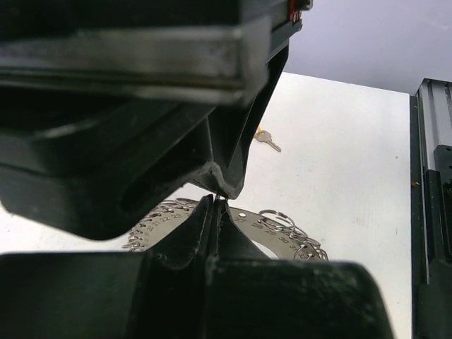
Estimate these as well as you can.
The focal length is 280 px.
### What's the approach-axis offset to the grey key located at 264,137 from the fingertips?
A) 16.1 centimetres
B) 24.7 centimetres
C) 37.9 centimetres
B

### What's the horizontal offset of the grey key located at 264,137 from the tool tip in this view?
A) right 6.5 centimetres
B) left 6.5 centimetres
A

